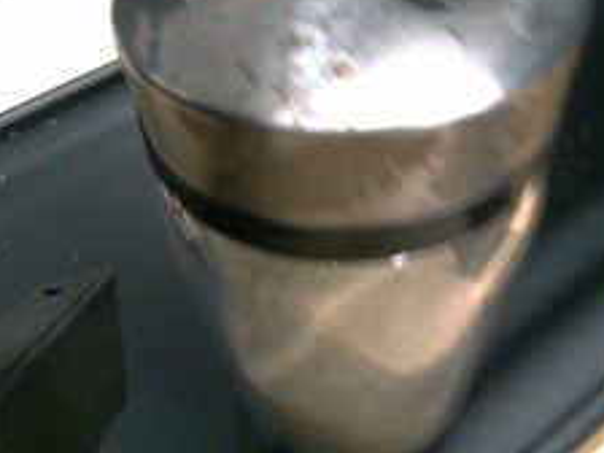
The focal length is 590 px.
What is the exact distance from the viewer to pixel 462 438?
0.143m

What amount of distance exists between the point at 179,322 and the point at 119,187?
0.185 feet

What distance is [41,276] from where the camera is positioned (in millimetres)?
176

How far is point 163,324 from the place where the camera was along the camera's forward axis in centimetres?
16.6

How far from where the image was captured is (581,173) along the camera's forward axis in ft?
0.626

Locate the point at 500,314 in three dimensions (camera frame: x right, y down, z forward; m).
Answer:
(0.056, 0.025, 0.162)

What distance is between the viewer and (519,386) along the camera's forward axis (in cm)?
15.1

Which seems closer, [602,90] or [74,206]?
[74,206]

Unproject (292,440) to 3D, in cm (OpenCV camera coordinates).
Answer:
(-0.2, 5.4, 14.3)

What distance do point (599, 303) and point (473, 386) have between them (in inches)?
1.81

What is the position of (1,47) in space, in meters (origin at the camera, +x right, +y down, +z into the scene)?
(-0.131, -0.078, 0.257)

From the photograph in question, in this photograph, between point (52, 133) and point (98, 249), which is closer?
point (98, 249)

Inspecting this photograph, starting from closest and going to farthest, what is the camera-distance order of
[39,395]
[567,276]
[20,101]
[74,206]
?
[39,395] < [567,276] < [74,206] < [20,101]

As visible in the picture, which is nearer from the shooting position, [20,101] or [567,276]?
[567,276]

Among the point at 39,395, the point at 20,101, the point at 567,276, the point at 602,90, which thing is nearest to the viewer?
the point at 39,395

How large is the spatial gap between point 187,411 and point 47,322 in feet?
0.265

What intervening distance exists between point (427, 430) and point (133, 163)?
0.130 metres

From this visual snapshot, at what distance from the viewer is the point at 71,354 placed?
7.9 centimetres

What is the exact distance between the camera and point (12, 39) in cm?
26.1

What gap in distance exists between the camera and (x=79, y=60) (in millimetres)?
251

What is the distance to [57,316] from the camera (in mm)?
79

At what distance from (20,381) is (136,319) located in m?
0.102
